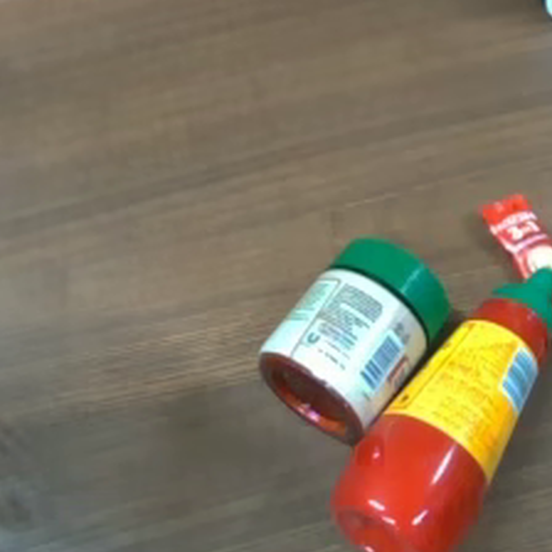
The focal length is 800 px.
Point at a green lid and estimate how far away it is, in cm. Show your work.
Location: (375, 257)
Edges: (350, 244), (446, 317)
Span in the image = √((446 − 350)² + (317 − 244)²) = 121 px
Real span ≈ 6.1 cm
Distance = focal length × real span / span in the image = 800 × 6.1 / 121 = 40.3 cm
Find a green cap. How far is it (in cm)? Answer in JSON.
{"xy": [535, 292], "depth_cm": 42.5}
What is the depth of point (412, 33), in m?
0.575
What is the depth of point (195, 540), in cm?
39.3
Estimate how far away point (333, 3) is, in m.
0.598
